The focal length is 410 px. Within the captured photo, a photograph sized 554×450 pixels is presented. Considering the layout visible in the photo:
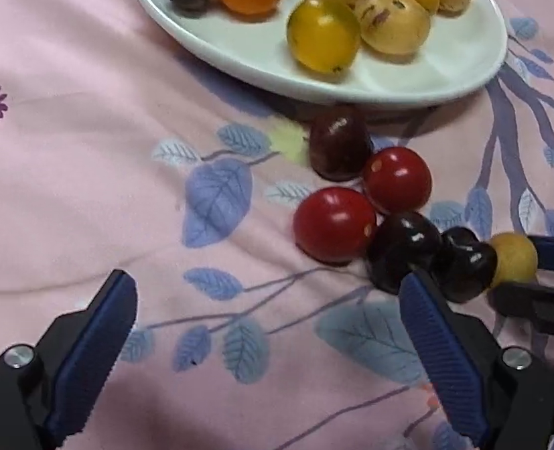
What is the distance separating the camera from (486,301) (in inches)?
6.61

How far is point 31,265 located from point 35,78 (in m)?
0.112

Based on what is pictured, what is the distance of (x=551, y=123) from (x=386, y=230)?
0.586 feet

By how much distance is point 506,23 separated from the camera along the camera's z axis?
10.93 inches

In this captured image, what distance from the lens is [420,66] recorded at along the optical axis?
227 mm

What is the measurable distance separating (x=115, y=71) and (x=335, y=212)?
0.141 meters

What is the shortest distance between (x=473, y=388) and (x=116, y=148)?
171 mm

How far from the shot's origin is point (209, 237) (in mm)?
167

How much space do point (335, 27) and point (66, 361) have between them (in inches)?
7.07

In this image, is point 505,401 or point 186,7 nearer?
point 505,401

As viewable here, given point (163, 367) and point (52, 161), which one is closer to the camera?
point (163, 367)

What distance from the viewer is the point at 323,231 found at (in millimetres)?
153

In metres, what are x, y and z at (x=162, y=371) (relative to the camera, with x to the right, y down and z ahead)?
(-0.041, 0.055, 0.141)

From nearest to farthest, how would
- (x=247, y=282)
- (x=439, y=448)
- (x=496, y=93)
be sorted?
(x=439, y=448) → (x=247, y=282) → (x=496, y=93)

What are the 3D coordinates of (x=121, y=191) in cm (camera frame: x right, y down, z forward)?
(-6.8, -1.4, 17.1)

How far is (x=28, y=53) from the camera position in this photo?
7.79 inches

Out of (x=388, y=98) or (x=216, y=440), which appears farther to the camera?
(x=388, y=98)

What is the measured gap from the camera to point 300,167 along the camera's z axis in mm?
188

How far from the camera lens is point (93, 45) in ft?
0.675

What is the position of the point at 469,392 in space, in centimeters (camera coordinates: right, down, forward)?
(4.0, 3.6, 7.5)

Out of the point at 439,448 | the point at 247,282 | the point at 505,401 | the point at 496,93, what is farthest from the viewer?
the point at 496,93

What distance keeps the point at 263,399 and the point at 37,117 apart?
17.1cm

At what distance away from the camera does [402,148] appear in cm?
17.2
